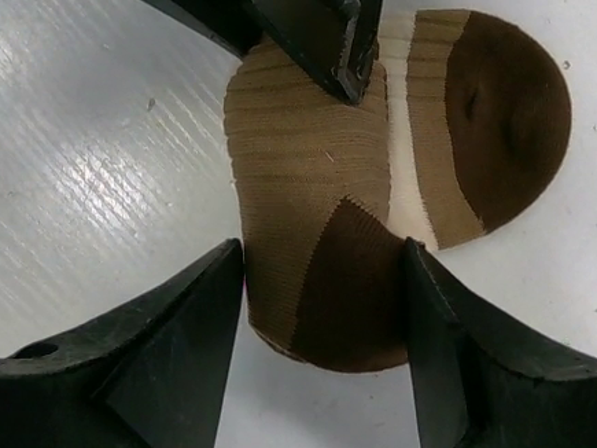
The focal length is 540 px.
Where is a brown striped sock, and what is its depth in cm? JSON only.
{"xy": [479, 95], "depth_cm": 17.3}
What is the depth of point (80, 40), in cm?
17.0
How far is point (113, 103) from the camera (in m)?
0.172
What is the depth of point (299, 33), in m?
0.108
